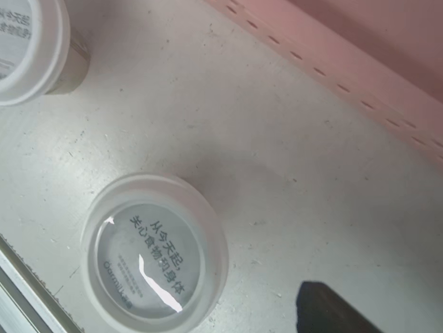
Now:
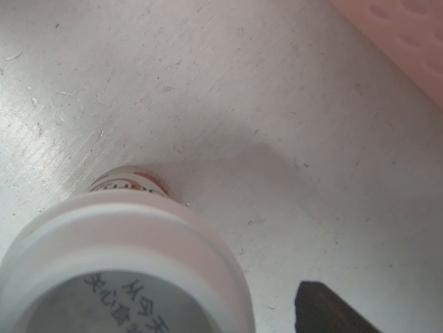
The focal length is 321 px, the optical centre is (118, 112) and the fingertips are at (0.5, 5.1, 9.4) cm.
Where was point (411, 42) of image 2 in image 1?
[339, 87]
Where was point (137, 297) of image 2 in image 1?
[158, 231]
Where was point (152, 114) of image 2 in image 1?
[181, 143]
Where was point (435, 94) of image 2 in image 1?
[380, 124]
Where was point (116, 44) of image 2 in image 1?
[157, 99]
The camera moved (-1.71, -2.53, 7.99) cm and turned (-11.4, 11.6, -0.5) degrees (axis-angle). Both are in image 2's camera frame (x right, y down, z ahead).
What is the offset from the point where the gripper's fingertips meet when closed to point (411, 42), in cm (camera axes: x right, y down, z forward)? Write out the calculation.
In image 1: (339, 87)
Lens distortion: small
With the camera's turn undone = (339, 87) rotated by (11.4, -11.6, 0.5) degrees = (260, 29)
Shift in x = 260 - 411 = -151 px
Pixels from centre = 260 - 118 = 142 px
Depth = (focal length × move right - pixels from centre × move ahead) / shift = (321 × (-1.71) - 142 × 7.99) / (-151) = (-548.91 - 1134.58) / (-151) = -1683.49 / (-151) = 11.1 cm
Right of the camera = (x - centre x) × depth / focal length = (411 - 118) × 11.1 / 321 = 10.1 cm
Down from the camera = (y - centre y) × depth / focal length = (42 - 112) × 11.1 / 321 = -2.4 cm
From the fingertips = (right, down, depth) - fingertips = (10.1, -2.4, 11.1) - (0.5, 5.1, 9.4) = (9.6, -7.5, 1.7) cm
Between the fingers? no
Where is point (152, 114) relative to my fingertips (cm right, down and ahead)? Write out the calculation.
In image 1: (181, 143)
Lens distortion: small
With the camera's turn undone = (181, 143) rotated by (11.4, -11.6, 0.5) degrees = (115, 79)
Shift in x = 115 - 152 = -37 px
Pixels from centre = 115 - 118 = -3 px
Depth = (focal length × move right - pixels from centre × move ahead) / shift = (321 × (-1.71) - (-3) × 7.99) / (-37) = (-548.91 - (-23.97)) / (-37) = -524.94 / (-37) = 14.2 cm
Right of the camera = (x - centre x) × depth / focal length = (152 - 118) × 14.2 / 321 = 1.5 cm
Down from the camera = (y - centre y) × depth / focal length = (114 - 112) × 14.2 / 321 = 0.1 cm
From the fingertips = (right, down, depth) - fingertips = (1.5, 0.1, 14.2) - (0.5, 5.1, 9.4) = (1.0, -5.0, 4.8) cm
Between the fingers? no
